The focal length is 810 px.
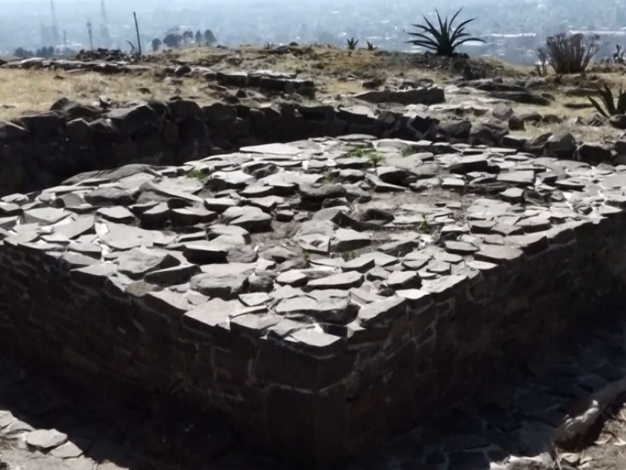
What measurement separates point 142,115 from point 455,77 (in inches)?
195

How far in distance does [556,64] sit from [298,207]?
7.90m

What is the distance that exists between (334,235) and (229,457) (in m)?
1.41

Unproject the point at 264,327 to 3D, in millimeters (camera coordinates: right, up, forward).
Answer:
(-201, -378, 3344)

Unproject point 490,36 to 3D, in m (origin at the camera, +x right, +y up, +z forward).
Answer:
(7.81, 8.74, 35.84)

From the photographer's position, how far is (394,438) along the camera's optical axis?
3609 millimetres

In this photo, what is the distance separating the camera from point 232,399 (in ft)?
11.4

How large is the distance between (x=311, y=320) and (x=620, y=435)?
179 centimetres

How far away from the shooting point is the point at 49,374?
4.43 metres

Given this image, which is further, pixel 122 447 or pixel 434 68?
pixel 434 68

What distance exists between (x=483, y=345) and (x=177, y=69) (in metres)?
6.64

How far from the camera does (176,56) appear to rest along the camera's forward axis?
41.2 ft

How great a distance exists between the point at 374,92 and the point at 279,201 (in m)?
4.16

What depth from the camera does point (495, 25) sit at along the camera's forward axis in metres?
52.2

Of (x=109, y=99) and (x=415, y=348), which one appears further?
(x=109, y=99)

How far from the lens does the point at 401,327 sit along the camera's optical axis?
349cm

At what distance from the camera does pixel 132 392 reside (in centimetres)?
393

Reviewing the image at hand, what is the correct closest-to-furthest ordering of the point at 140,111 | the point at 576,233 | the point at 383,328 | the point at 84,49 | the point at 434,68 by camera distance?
the point at 383,328 → the point at 576,233 → the point at 140,111 → the point at 434,68 → the point at 84,49

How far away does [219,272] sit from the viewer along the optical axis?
13.0 feet

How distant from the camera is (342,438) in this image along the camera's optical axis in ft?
10.9

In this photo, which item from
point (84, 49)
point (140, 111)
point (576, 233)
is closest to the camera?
point (576, 233)

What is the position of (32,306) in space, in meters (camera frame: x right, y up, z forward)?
(-1.53, -0.39, 4.43)

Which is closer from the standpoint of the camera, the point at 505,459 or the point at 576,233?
the point at 505,459
